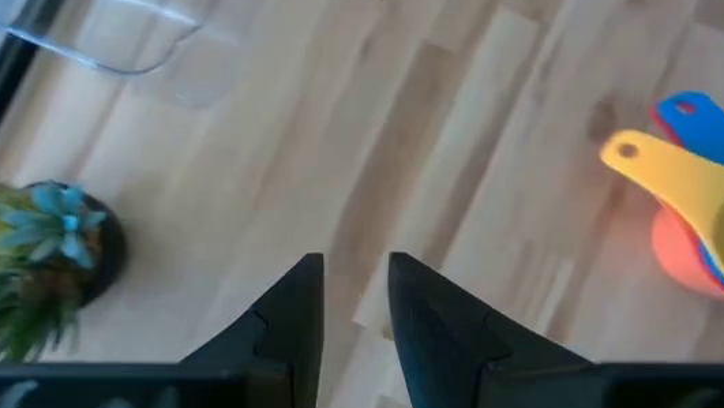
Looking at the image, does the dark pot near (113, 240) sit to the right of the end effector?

no

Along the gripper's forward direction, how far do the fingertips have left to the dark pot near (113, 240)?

21.6 centimeters

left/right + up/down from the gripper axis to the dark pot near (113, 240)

left: 17.4 centimeters, down: 9.4 centimeters

